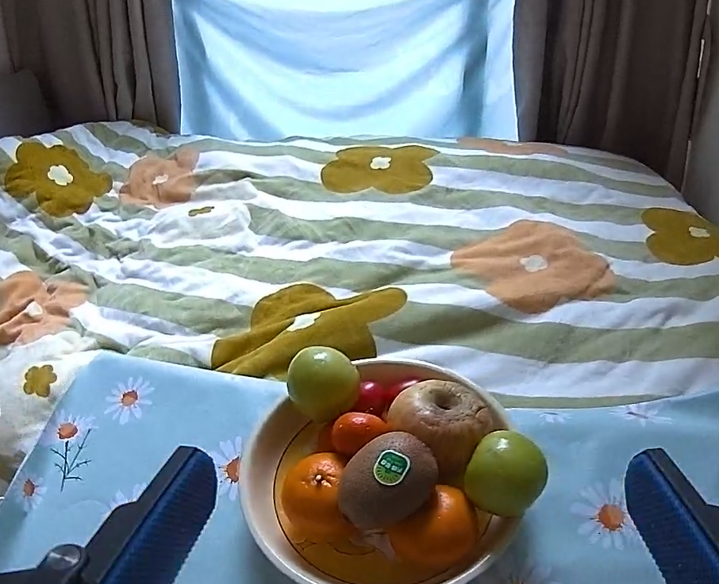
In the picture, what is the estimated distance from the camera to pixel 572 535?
291 mm

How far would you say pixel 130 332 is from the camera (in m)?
0.796

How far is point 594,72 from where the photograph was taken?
119.1cm

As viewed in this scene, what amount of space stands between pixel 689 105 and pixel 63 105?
6.545 ft

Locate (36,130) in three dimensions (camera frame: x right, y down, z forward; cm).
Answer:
(-111.1, -55.3, 132.7)

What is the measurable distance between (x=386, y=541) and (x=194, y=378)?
0.243 metres

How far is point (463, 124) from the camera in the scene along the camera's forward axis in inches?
59.57

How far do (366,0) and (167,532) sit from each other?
60.77 inches

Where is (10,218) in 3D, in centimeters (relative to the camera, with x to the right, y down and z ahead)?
(-86.8, -18.9, 96.8)

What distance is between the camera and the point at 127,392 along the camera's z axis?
0.433 meters

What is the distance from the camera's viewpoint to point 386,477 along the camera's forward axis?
0.866 feet

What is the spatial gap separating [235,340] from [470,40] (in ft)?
3.844

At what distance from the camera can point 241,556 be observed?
0.304 meters

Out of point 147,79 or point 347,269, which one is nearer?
point 347,269

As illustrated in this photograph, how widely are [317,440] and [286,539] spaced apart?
0.080m

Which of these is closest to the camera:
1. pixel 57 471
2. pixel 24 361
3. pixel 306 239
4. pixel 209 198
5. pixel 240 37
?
pixel 57 471

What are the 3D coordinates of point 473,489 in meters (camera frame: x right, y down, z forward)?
(0.067, 0.120, 0.271)

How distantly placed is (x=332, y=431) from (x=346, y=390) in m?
0.032

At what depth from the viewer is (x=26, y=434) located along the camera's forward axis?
612 millimetres

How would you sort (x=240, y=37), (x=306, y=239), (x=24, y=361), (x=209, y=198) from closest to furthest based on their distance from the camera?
(x=24, y=361), (x=306, y=239), (x=209, y=198), (x=240, y=37)

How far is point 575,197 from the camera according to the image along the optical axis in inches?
39.65

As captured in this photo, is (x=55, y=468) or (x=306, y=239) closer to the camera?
(x=55, y=468)
